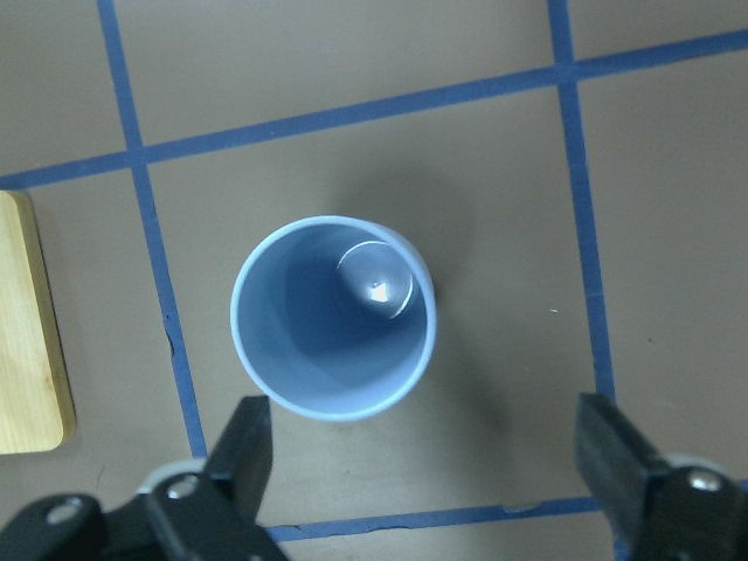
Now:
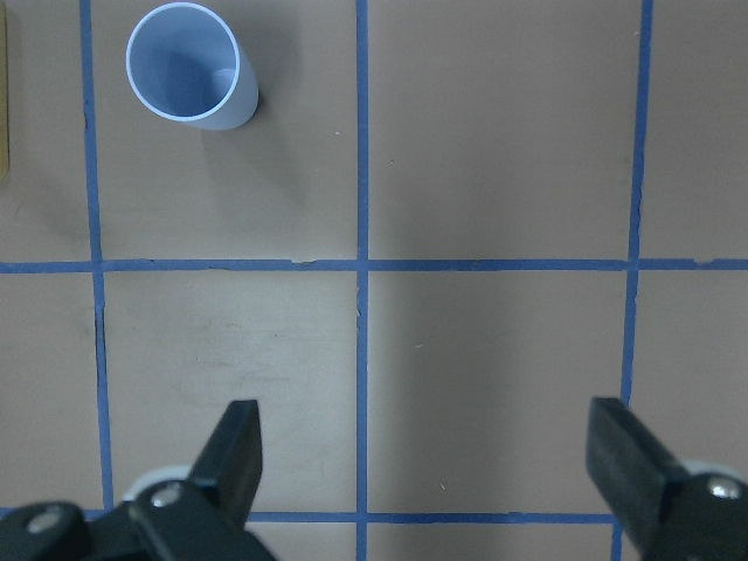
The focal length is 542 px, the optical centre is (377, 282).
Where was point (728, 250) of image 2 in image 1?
out of view
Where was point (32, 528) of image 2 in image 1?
on the gripper
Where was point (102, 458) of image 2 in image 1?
out of view
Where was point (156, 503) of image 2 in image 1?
on the gripper
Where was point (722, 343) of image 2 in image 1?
out of view
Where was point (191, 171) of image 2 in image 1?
hidden
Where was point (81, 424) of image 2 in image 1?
out of view
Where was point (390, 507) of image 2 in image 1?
out of view
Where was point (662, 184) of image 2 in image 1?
out of view
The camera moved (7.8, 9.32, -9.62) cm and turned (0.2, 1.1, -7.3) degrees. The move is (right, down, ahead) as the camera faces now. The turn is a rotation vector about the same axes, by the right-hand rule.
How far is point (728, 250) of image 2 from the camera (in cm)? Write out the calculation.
Same point in image 1: out of view, so can't triangulate
Depth: about 48.3 cm
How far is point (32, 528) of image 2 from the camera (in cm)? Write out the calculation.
Same point in image 1: it moves with the camera, so can't triangulate
Depth: about 9.0 cm
